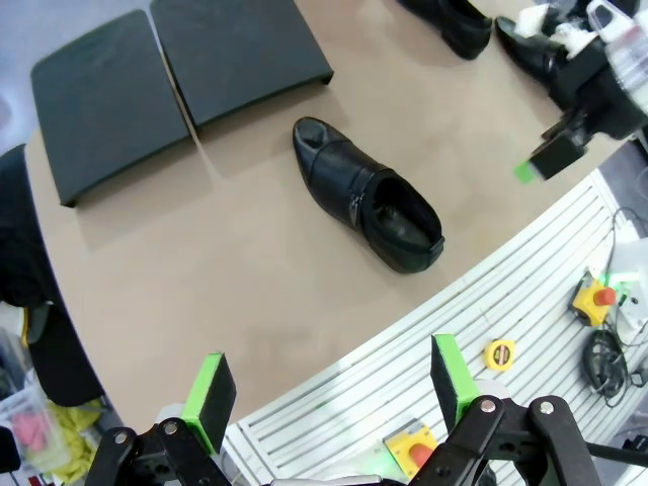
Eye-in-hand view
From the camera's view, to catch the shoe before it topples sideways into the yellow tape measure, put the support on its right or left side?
right
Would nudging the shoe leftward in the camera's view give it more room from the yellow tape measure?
yes
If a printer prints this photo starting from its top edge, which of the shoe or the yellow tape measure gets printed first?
the shoe
